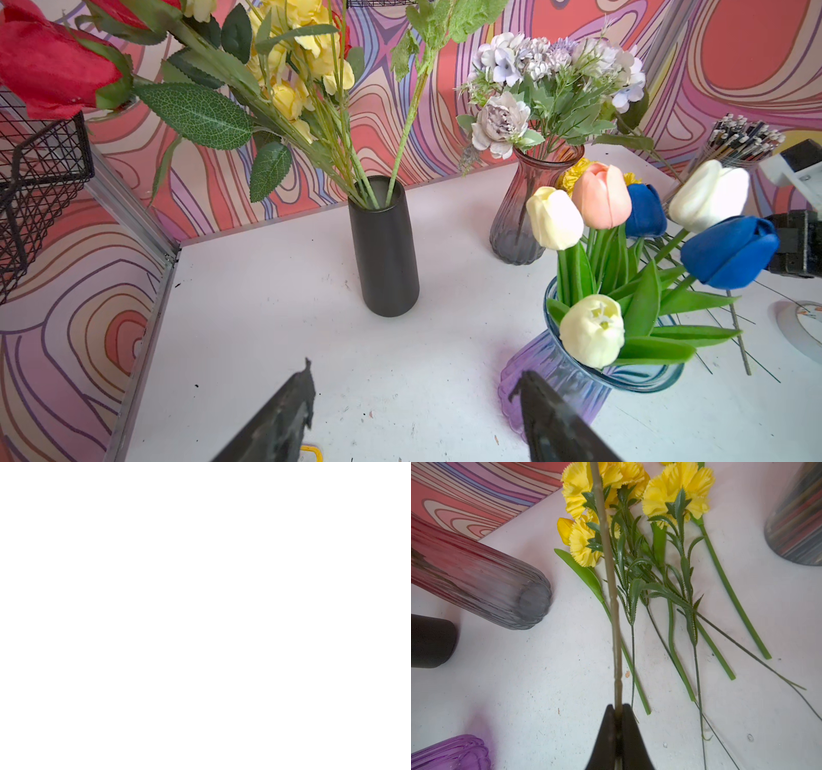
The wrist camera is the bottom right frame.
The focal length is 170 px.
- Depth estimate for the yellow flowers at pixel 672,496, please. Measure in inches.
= 7.2
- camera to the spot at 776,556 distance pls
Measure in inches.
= 7.3
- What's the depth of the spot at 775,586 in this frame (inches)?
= 7.0
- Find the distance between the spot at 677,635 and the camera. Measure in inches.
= 8.1
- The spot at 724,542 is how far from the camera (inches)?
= 8.3
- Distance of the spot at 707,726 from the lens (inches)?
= 6.7
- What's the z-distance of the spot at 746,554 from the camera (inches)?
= 7.8
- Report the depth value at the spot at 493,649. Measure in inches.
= 12.9
